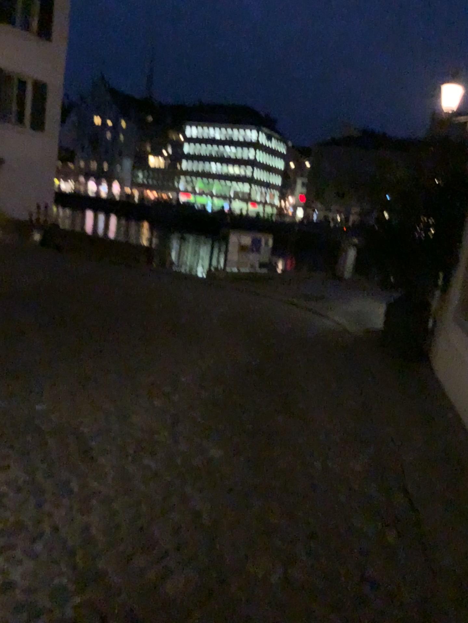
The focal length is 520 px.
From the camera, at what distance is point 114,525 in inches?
87.2

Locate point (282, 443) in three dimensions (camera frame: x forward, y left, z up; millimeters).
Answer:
(3412, -325, -906)

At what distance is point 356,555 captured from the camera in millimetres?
2287

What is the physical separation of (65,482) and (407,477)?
2.00 m

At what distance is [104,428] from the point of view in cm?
319

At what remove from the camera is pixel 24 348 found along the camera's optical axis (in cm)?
458

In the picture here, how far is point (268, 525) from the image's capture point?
241cm

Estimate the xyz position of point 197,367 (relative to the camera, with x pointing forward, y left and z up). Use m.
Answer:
(4.90, 0.34, -0.59)

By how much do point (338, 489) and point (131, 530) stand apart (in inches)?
48.4

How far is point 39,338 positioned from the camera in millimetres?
4977

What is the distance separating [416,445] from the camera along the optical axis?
3.73 meters

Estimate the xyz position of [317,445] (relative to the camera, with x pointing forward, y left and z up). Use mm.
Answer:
(3461, -556, -935)

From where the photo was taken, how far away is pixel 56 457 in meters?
2.73

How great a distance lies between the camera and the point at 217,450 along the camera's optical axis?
313cm

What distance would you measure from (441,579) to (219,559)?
0.96m

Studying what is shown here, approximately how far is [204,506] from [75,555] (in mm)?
675

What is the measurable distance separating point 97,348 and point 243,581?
11.0ft
